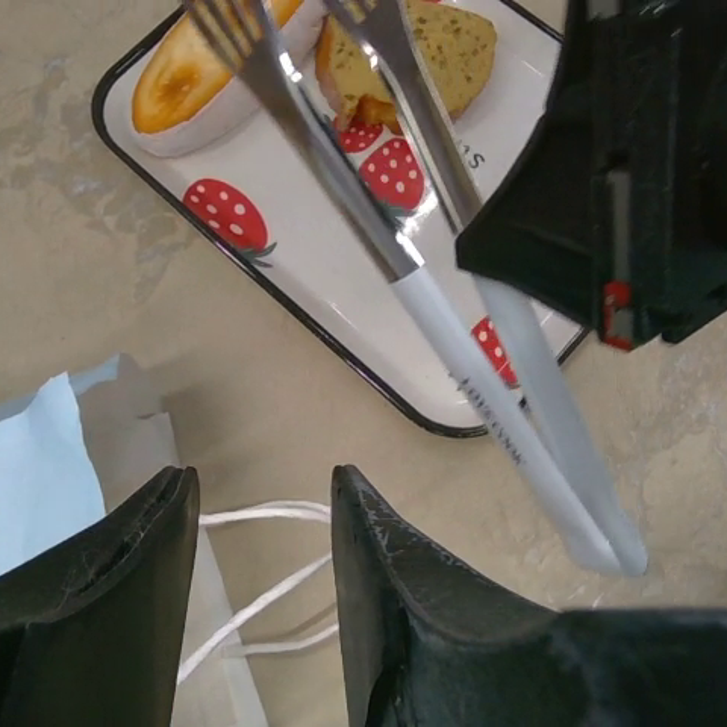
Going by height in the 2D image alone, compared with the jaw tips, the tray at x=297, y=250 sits higher.
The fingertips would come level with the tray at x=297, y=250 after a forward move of 26.1cm.
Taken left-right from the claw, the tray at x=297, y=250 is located 0.9cm right.
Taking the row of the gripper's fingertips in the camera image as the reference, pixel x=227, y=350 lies above it.
